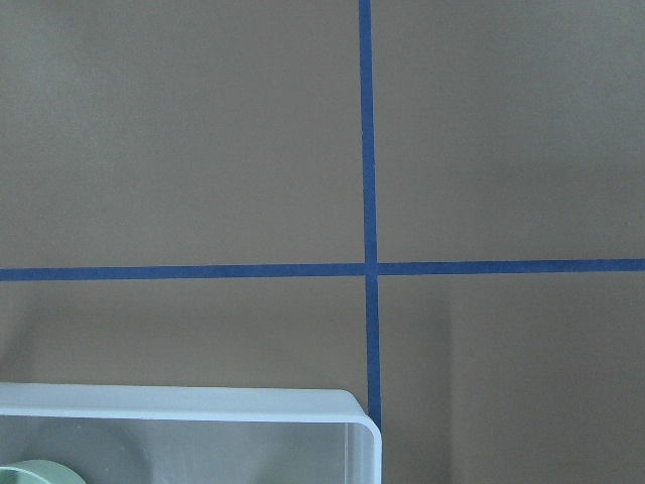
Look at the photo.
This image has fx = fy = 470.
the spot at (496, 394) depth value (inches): 14
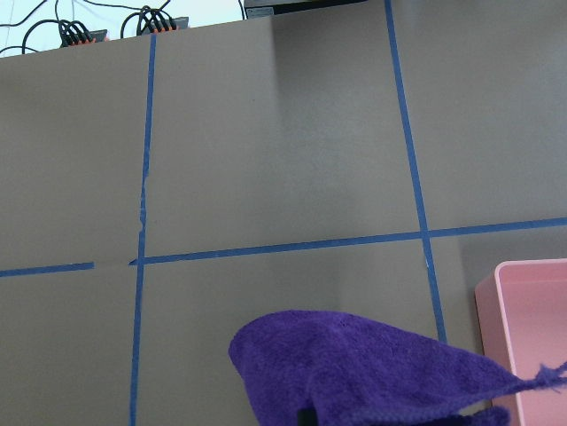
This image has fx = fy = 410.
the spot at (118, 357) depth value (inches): 22
